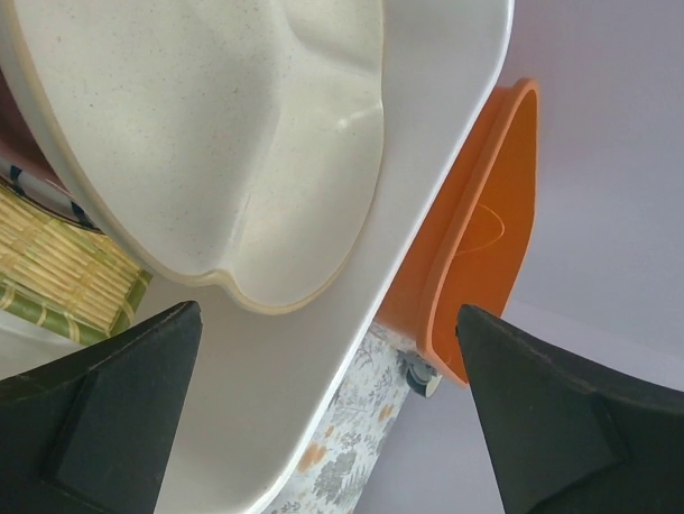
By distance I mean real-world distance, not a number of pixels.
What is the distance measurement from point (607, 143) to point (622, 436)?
542 millimetres

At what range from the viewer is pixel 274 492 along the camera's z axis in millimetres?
204

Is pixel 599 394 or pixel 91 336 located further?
pixel 91 336

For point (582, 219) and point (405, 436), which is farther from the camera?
point (405, 436)

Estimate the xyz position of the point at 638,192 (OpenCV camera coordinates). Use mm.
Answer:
(374, -81, 559)

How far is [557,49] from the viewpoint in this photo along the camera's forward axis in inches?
17.23

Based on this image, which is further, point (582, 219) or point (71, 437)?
point (582, 219)

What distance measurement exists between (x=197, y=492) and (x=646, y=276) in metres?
0.775

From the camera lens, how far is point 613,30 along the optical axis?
15.56 inches

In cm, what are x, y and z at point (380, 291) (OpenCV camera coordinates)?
(2.1, 1.9, 24.2)

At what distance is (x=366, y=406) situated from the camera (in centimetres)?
79.3

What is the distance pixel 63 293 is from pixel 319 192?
0.451ft

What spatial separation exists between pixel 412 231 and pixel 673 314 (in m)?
0.772

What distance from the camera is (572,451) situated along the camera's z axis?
80 millimetres

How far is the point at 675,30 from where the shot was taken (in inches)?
14.65

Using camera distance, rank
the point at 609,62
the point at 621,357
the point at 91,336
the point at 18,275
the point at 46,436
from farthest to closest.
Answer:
1. the point at 621,357
2. the point at 609,62
3. the point at 91,336
4. the point at 18,275
5. the point at 46,436

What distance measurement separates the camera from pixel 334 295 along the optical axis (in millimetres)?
242

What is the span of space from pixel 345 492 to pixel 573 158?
709 mm

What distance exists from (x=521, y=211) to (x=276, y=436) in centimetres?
54.4

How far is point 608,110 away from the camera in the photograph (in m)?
0.472

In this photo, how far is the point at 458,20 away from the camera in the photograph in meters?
0.286

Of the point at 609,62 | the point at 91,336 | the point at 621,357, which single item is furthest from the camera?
the point at 621,357

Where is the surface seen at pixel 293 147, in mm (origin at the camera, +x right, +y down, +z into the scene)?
(-26, -58, 234)
